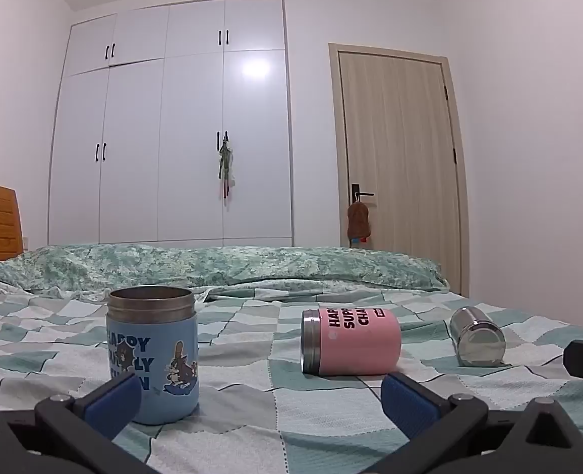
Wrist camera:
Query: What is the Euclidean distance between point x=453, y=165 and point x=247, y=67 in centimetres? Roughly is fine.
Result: 159
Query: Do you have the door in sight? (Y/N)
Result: Y
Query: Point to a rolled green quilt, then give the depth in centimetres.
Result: x=214, y=266, 122 centimetres
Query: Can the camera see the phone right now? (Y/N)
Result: N
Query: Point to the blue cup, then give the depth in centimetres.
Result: x=153, y=354, 28 centimetres
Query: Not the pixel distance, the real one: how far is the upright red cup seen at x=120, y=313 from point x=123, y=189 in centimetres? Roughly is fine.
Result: Not in view
